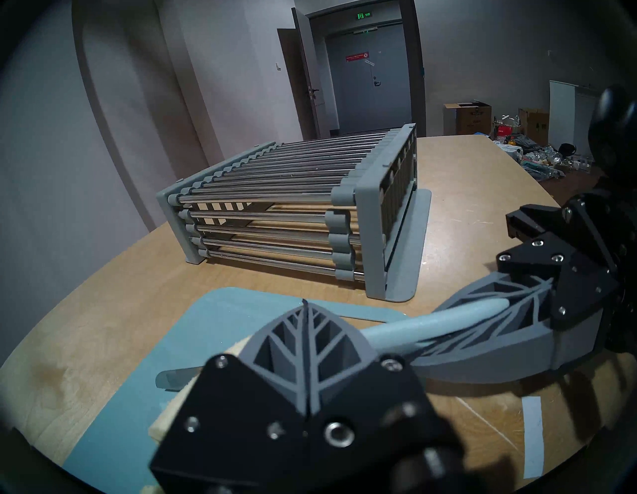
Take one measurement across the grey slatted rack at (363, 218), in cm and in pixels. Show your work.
True size ≈ 28.6 cm
Edge pixels: (179, 241), (428, 209)
Apparent size = √((428 - 179)² + (241 - 209)²) = 251 px
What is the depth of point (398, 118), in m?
4.802
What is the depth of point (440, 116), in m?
3.250
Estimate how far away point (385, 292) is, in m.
0.173
